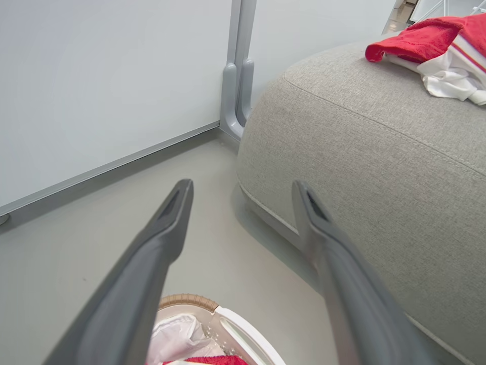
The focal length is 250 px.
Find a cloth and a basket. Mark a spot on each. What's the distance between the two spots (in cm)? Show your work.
Cloth: pixel (481, 53), depth ≈ 27.1 cm
Basket: pixel (242, 342), depth ≈ 27.4 cm
Gap across the image ≈ 43.0 cm
Depth gap = 27.4 − 27.1 = 0.3 cm
Straight-line distance = √(gap across the image² + depth gap²) = √(43.0² + 0.3²) = 43.0 cm
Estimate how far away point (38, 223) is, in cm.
48.8
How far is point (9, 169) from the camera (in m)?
0.394
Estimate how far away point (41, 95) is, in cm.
37.2
